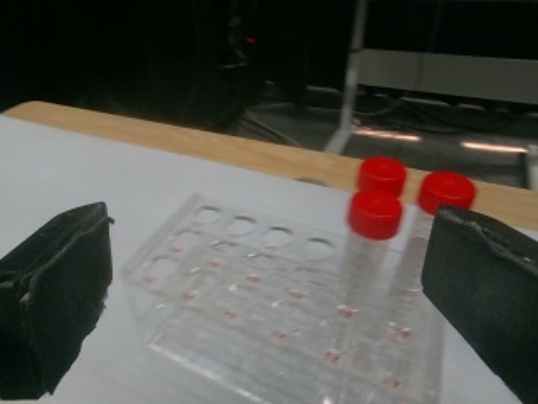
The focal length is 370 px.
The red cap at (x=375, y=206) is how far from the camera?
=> 14.1 cm
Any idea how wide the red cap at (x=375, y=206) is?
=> 1.8 cm
